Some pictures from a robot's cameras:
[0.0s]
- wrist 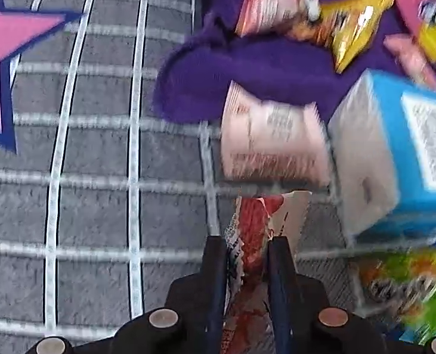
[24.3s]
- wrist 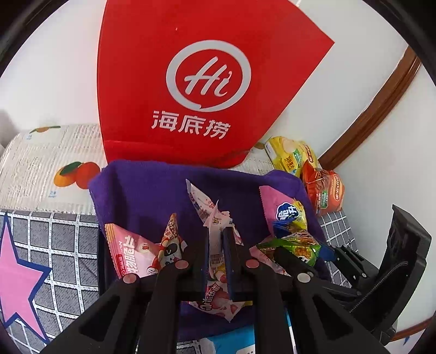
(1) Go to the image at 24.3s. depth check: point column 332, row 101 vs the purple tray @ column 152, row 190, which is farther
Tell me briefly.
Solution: That would be point column 332, row 101.
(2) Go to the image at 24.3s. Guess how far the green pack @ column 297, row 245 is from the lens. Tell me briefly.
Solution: It's 0.152 m away.
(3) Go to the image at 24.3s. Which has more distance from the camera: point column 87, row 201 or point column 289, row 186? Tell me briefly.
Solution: Point column 289, row 186 is farther.
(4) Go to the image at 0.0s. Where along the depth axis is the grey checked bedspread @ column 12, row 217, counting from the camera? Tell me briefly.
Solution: Maybe 0.166 m.
